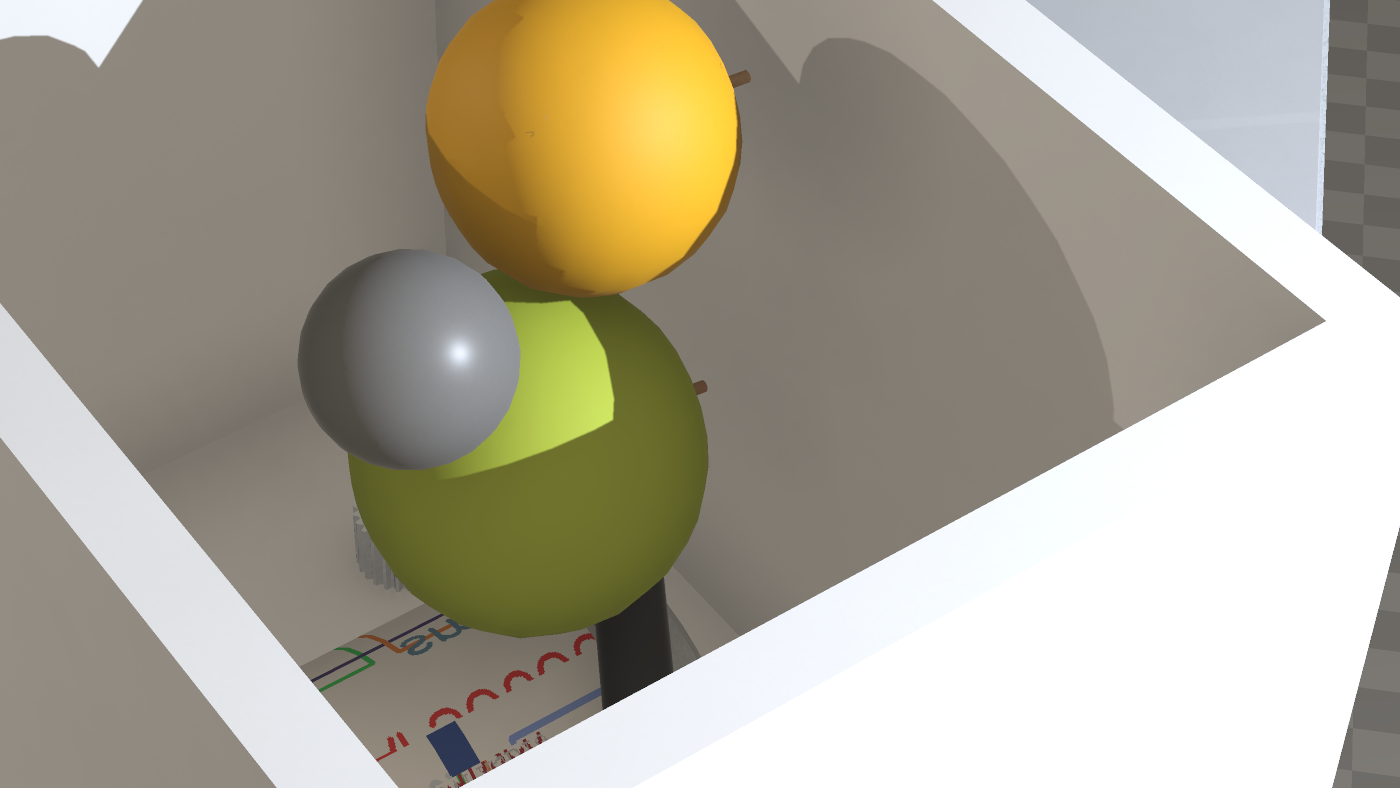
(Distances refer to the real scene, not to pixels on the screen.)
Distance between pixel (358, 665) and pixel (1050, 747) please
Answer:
18.3 centimeters
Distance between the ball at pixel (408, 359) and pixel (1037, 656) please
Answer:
12.9 centimeters
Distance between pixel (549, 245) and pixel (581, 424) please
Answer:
3.5 centimeters
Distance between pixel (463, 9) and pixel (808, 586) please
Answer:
15.4 centimeters
